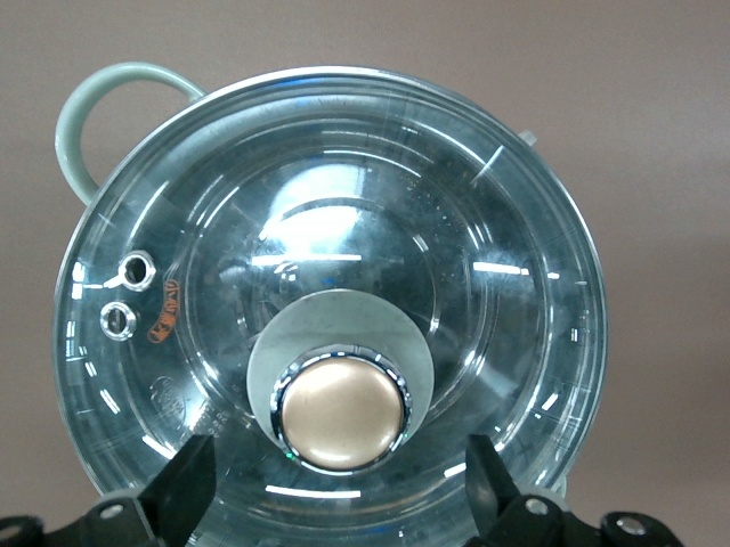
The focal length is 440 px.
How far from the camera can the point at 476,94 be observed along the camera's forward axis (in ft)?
1.039

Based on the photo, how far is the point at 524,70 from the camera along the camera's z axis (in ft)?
1.039

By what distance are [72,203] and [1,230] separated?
0.169 ft

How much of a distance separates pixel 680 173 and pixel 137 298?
38.3 centimetres

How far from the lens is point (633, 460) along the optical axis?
0.379 m

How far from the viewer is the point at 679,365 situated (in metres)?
0.367

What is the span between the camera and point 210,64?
0.976 ft

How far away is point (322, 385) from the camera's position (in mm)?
138

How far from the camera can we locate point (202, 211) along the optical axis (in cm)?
21.1

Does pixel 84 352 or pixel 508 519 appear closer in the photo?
pixel 508 519

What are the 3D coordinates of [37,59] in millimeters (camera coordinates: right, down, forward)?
(-217, -143, 288)

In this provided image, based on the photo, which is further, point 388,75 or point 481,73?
point 481,73

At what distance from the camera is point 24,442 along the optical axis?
1.075 feet

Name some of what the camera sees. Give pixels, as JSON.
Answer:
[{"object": "glass lid", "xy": [331, 286]}]

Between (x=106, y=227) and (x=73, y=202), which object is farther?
(x=73, y=202)

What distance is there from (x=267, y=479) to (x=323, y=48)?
0.908ft

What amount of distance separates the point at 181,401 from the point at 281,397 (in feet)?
0.381

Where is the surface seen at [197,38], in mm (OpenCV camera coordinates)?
(-115, -161, 294)
